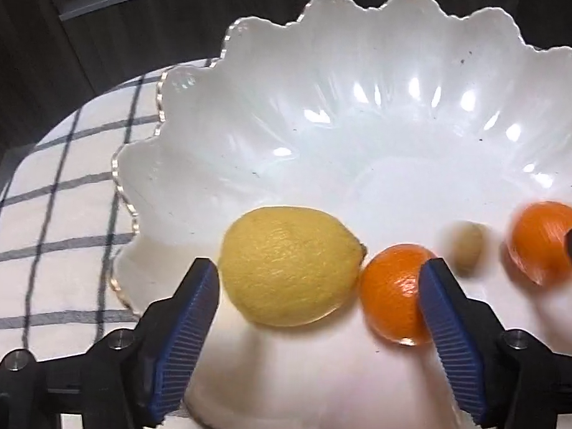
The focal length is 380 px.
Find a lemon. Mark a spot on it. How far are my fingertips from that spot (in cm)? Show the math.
Where the fingertips would meet: at (317, 266), depth ≈ 13.1 cm
Lemon: at (290, 264), depth ≈ 14.9 cm
Forward = object depth − fingertip depth = 14.9 − 13.1 = 1.8 cm
Right of the fingertips ≈ -1.1 cm
Down from the fingertips ≈ 0.4 cm
Straight-line distance = √(forward² + right² + down²) = √(1.8² + (-1.1)² + 0.4²) = 2.1 cm
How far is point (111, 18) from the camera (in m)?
0.657
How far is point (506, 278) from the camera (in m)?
0.185
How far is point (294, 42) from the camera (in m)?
0.251
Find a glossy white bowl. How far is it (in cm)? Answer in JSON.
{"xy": [404, 118], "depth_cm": 26.2}
